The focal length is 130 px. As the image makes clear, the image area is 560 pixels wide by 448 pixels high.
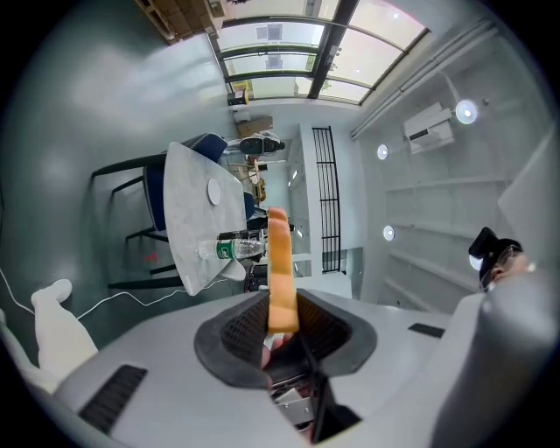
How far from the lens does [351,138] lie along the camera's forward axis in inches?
176.24

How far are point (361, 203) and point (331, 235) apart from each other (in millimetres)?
1868

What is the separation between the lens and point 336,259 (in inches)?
205.80

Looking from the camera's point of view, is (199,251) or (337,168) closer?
(199,251)

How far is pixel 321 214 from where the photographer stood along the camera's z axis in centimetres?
486.3

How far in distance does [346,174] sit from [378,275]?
4607 millimetres

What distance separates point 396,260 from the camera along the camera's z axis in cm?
412.5

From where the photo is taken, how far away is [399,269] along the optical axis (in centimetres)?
396.8

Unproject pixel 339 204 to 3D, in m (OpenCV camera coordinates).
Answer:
(2.244, -0.779, 4.822)

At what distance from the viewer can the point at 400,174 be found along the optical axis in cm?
357.6

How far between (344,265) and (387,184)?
3.801 meters

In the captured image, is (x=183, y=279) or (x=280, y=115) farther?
(x=280, y=115)

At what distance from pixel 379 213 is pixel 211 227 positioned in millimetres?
5980

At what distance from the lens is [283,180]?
22.171 feet

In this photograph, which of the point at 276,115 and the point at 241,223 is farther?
the point at 276,115

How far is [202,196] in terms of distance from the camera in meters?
0.624

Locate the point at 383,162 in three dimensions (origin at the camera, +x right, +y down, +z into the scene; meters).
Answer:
(4.049, -2.454, 4.157)
